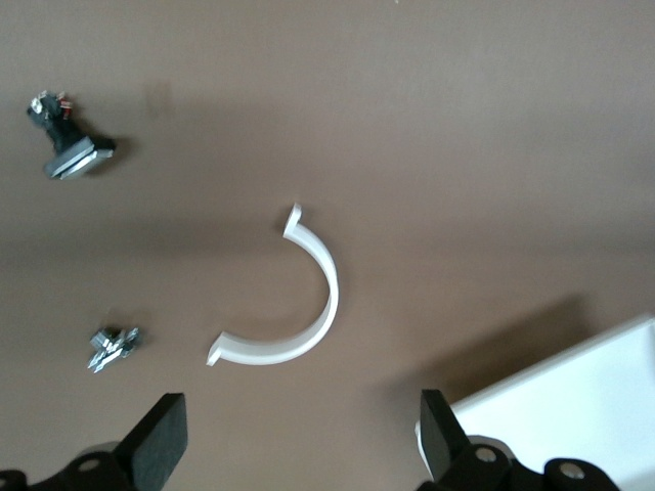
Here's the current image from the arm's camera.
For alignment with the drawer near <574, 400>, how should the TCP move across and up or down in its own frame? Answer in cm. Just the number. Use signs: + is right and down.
27.0, 12.0
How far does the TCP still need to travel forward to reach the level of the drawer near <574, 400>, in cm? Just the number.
24.5
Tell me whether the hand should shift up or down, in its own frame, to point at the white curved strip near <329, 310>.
down
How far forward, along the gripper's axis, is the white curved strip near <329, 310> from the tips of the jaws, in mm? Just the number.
252
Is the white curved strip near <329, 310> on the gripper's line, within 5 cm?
yes
